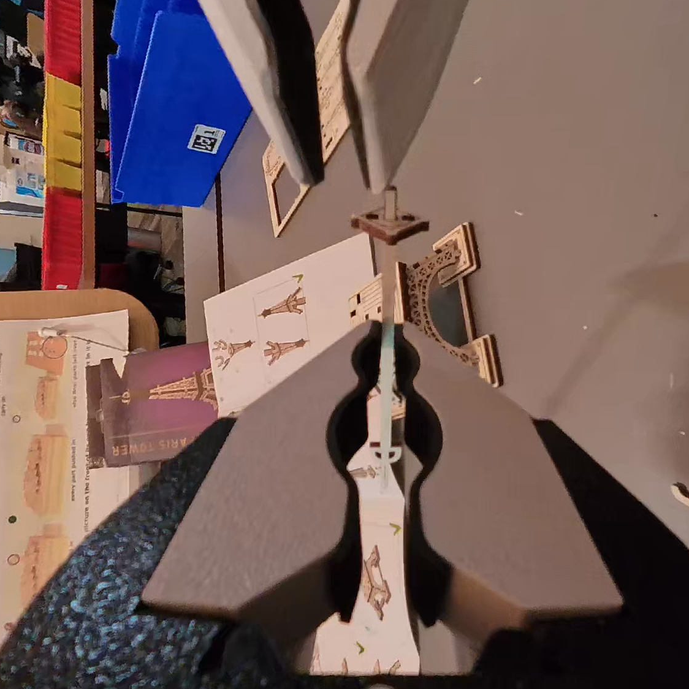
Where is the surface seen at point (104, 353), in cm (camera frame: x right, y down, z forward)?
(-21.5, 1.2, 46.9)

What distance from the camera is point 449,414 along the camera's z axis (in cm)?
9.5

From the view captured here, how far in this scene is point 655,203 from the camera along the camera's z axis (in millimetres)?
167

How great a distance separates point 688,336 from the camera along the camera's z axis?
0.154 meters

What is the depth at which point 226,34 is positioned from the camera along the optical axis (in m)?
0.093

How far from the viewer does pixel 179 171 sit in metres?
0.596

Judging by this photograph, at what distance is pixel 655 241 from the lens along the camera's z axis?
16.6 centimetres

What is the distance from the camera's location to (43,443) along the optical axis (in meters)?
0.453

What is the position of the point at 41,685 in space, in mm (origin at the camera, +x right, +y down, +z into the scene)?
(-34, 39, 56)

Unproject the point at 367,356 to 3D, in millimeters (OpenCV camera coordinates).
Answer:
(6, 4, 121)

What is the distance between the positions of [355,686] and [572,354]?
0.561 feet

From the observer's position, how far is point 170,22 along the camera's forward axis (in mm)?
413

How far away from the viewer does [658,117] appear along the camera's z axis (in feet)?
0.555
